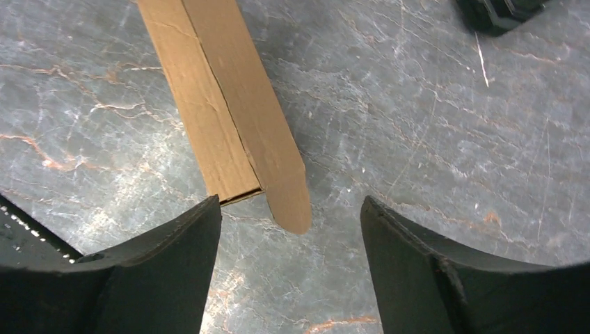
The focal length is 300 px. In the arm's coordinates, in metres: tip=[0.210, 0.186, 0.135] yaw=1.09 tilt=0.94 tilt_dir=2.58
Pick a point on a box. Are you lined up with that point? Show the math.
Box: pixel (242, 142)
Where the gripper would land if it went straight down: (276, 192)
Offset right in the image: about -0.026 m
Offset up in the image: about 0.032 m
Image right, in the arm's axes = (cos(yaw), sin(yaw)) = (cos(1.09), sin(1.09)) = (0.462, 0.887)
Image up, in the arm's axes = (-sin(yaw), cos(yaw)) = (-0.887, 0.462)
Move = offset right * image right + offset up * image up = -0.026 * (0.462, 0.887) + 0.032 * (-0.887, 0.462) = (-0.040, -0.008) m
Target = tip + move = (0.210, 0.186) + (-0.040, -0.008) = (0.170, 0.178) m
Length of the move = sqrt((-0.040)^2 + (-0.008)^2) = 0.041 m
Lined up (within 0.02 m)? 0.041 >= 0.02, so no
